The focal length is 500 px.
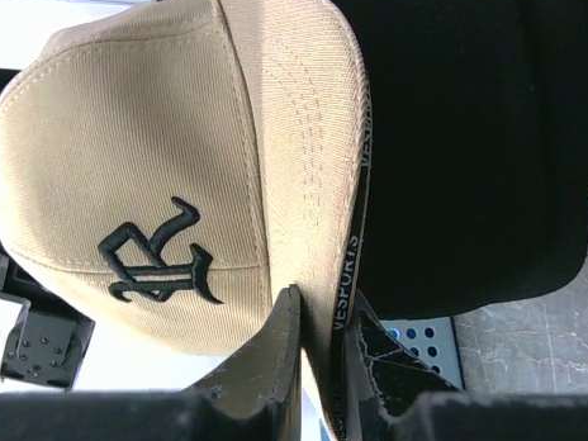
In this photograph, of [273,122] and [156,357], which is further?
[156,357]

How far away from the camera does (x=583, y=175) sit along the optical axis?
0.555 ft

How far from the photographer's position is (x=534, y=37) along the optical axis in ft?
0.550

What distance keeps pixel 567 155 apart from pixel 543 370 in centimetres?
16.2

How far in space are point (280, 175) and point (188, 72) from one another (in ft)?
0.162

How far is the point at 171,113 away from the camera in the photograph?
6.88 inches

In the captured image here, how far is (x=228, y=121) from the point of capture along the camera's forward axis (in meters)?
0.171

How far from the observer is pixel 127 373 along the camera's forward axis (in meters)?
0.856

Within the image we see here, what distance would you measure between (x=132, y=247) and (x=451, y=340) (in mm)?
283

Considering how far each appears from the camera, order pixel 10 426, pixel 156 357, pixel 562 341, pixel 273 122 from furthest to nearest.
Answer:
pixel 156 357, pixel 562 341, pixel 273 122, pixel 10 426

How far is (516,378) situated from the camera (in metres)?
0.302

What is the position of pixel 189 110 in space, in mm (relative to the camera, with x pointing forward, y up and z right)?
(174, 37, -35)

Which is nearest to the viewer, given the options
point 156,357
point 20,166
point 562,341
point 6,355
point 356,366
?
point 356,366

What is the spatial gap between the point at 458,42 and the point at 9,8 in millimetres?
811

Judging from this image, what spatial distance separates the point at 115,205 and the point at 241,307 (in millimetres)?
57

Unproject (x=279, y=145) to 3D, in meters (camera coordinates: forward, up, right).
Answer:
(0.157, 0.023, -0.004)

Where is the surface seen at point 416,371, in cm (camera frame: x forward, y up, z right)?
(8.3, -2.6, 2.1)

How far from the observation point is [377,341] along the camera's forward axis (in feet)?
0.319

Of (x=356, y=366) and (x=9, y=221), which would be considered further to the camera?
(x=9, y=221)

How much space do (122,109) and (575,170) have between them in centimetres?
16.0

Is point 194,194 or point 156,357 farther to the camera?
point 156,357

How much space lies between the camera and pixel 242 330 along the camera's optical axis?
18.6 cm

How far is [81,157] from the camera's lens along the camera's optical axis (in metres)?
0.180
